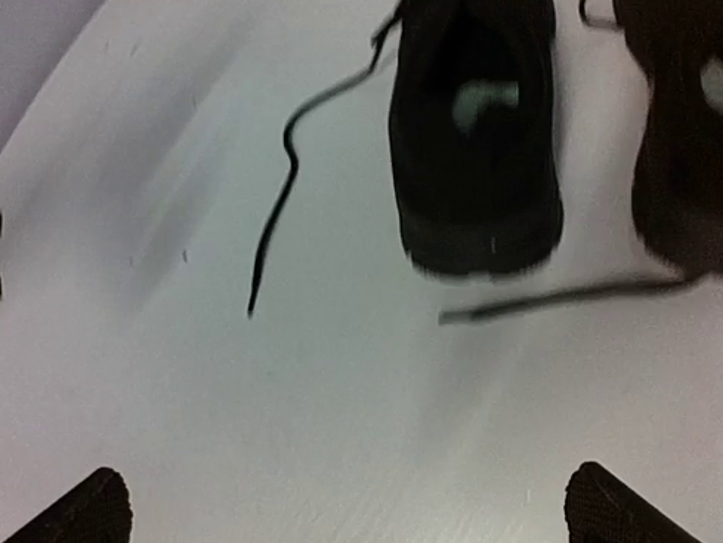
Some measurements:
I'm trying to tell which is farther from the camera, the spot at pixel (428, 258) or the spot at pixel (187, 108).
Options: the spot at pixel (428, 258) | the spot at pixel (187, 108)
the spot at pixel (187, 108)
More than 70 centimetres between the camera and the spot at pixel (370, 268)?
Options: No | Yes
No
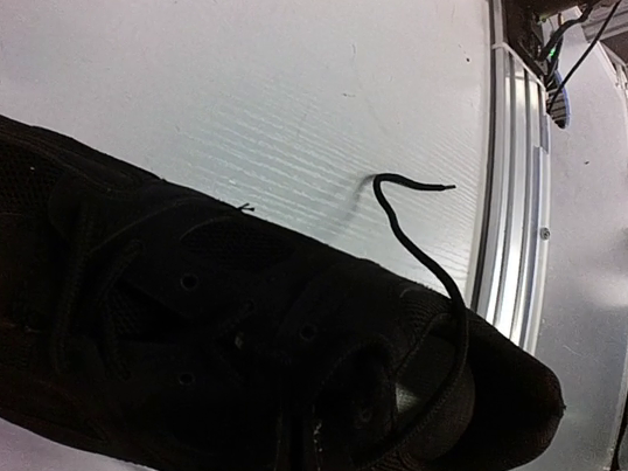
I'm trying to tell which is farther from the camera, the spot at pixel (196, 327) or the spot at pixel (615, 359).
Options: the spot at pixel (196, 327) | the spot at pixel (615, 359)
the spot at pixel (615, 359)
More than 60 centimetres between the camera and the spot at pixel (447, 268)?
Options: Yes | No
No
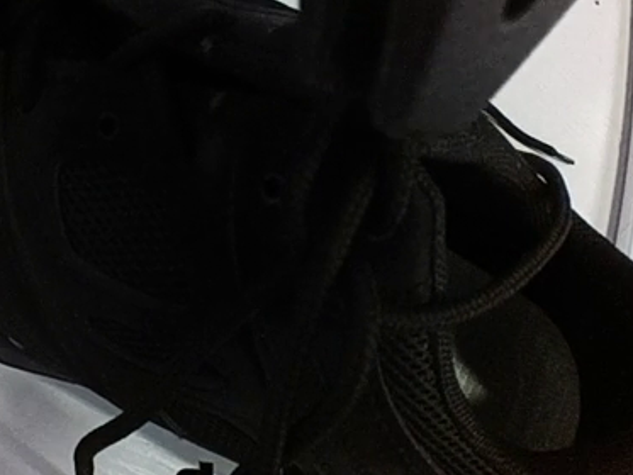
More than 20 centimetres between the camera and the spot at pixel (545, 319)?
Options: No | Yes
No
